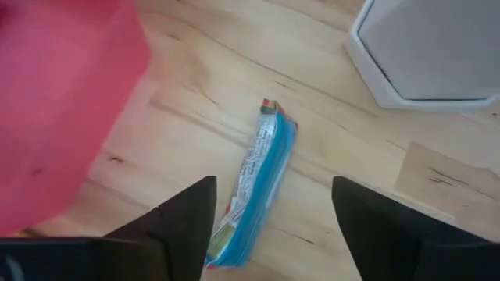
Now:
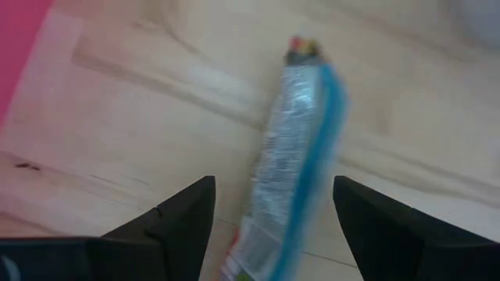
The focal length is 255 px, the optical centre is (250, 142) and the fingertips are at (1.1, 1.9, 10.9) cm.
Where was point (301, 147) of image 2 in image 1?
[264, 155]
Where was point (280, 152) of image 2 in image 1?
[253, 158]
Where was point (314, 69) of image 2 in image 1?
[274, 115]
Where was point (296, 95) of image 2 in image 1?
[264, 128]
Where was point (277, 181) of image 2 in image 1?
[251, 174]
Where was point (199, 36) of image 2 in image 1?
[218, 94]
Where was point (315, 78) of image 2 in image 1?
[274, 120]
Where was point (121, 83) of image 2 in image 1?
[174, 117]
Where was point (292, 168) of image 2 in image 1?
[259, 167]
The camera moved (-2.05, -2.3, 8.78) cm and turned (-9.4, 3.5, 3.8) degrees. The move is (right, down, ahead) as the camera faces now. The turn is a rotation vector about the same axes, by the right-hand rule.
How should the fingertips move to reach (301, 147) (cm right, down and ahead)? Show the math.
Same point in image 1: (264, 155)
Lens distortion: small
Without the rotation = (264, 155) rotated by (9.4, -3.5, -3.8) degrees = (248, 113)
Disparity in x = 248 - 301 = -53 px
Pixels from centre = 248 - 250 = -2 px
Depth = (focal length * move right - pixels from centre * move ahead) / disparity = (255 * (-2.05) - (-2) * 8.78) / (-53) = (-522.75 - (-17.56)) / (-53) = -505.19 / (-53) = 9.5 cm
Right of the camera = (x - centre x) * depth / focal length = (301 - 250) * 9.5 / 255 = 1.9 cm
Down from the camera = (y - centre y) * depth / focal length = (147 - 142) * 9.5 / 255 = 0.2 cm
Offset = (right, down, depth) - fingertips = (1.9, 0.2, 9.5) - (1.1, 1.9, 10.9) = (0.8, -1.7, -1.4) cm
Would the fingertips close on that exact spot? no
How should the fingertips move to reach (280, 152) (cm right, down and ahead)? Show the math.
Same point in image 1: (253, 158)
Lens distortion: small
Without the rotation = (253, 158) rotated by (9.4, -3.5, -3.8) degrees = (237, 116)
Disparity in x = 237 - 280 = -43 px
Pixels from centre = 237 - 250 = -13 px
Depth = (focal length * move right - pixels from centre * move ahead) / disparity = (255 * (-2.05) - (-13) * 8.78) / (-43) = (-522.75 - (-114.14)) / (-43) = -408.61 / (-43) = 9.5 cm
Right of the camera = (x - centre x) * depth / focal length = (280 - 250) * 9.5 / 255 = 1.1 cm
Down from the camera = (y - centre y) * depth / focal length = (152 - 142) * 9.5 / 255 = 0.4 cm
Offset = (right, down, depth) - fingertips = (1.1, 0.4, 9.5) - (1.1, 1.9, 10.9) = (0.0, -1.5, -1.4) cm
Would the fingertips close on that exact spot? no
